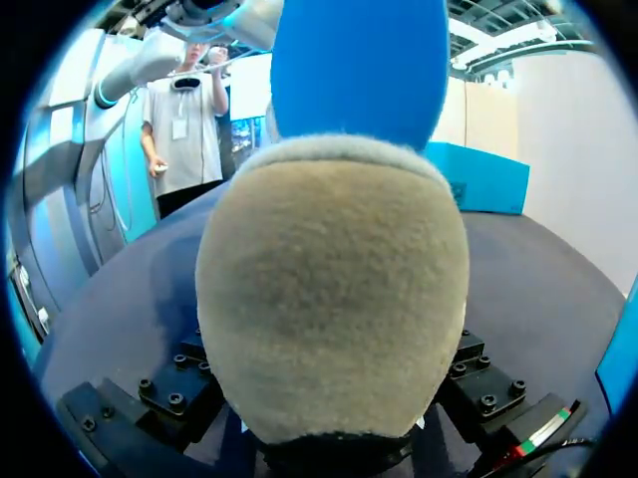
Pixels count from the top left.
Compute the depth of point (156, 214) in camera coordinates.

~185.5 centimeters

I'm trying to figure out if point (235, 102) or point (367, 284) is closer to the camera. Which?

point (367, 284)

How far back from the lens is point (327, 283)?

~4.3 centimeters

